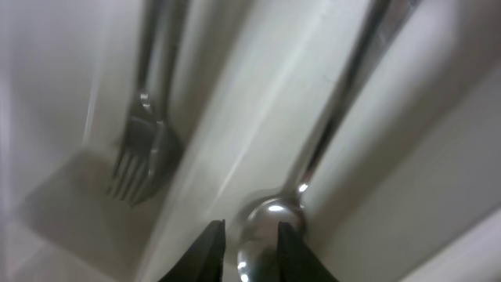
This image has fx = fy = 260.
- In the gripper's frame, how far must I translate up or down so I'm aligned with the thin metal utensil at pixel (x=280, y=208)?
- down by 3.3 centimeters
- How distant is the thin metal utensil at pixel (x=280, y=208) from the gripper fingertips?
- roughly 6.7 centimeters
